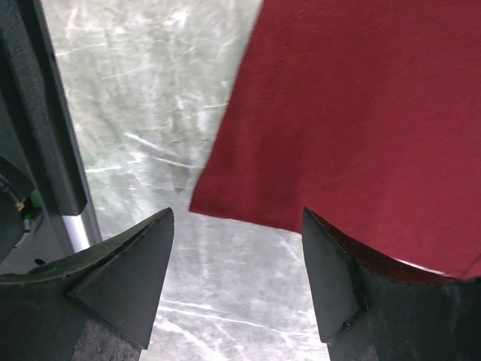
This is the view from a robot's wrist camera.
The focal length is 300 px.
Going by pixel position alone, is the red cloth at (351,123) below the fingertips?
No.
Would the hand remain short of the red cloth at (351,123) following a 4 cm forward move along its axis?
No.
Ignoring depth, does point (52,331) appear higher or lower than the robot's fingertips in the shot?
Point (52,331) is lower in the shot.
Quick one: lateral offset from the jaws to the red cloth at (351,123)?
Looks like 2.0 in right.
